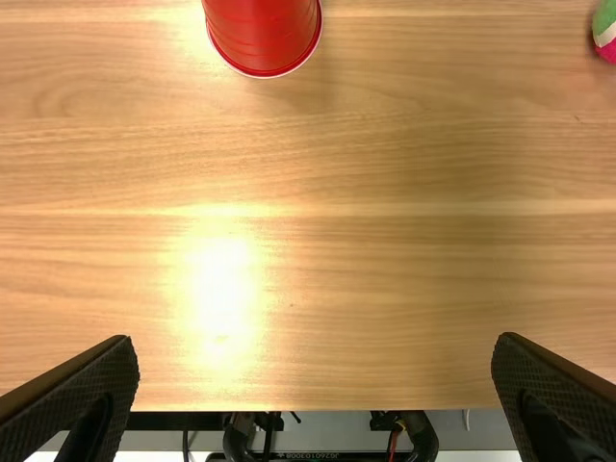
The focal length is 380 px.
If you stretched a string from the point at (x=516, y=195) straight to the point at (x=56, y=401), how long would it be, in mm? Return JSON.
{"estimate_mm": 346}
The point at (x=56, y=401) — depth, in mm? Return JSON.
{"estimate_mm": 61}
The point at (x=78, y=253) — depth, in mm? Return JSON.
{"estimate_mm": 322}
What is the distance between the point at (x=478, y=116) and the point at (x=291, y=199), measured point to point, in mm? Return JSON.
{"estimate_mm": 174}
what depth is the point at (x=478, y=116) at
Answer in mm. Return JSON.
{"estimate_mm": 318}
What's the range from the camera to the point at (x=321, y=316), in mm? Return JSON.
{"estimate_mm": 329}
